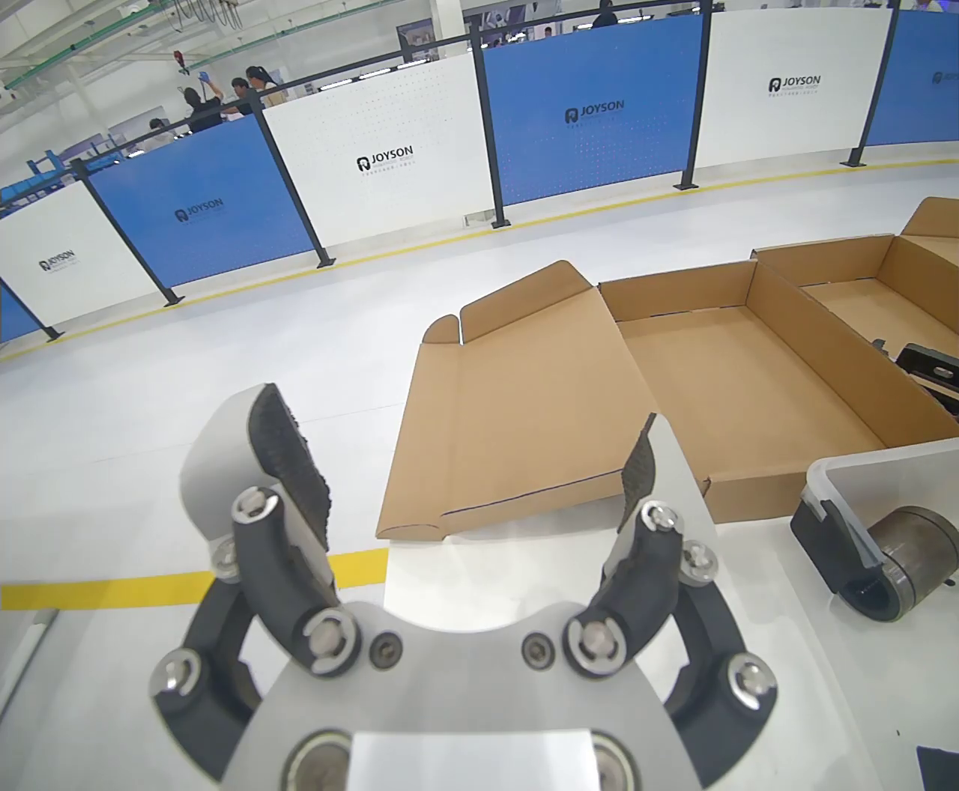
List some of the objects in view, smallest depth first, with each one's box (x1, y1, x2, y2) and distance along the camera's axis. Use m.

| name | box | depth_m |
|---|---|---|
| black plastic part | [665, 584, 777, 788] | 0.057 |
| black plastic part | [154, 580, 261, 781] | 0.058 |
| black plastic part | [575, 521, 683, 661] | 0.068 |
| open brown cardboard box | [377, 261, 959, 540] | 0.383 |
| blue partition panel | [485, 16, 701, 204] | 2.037 |
| white partition panel | [265, 55, 493, 245] | 2.119 |
| blue partition panel | [91, 116, 312, 286] | 2.208 |

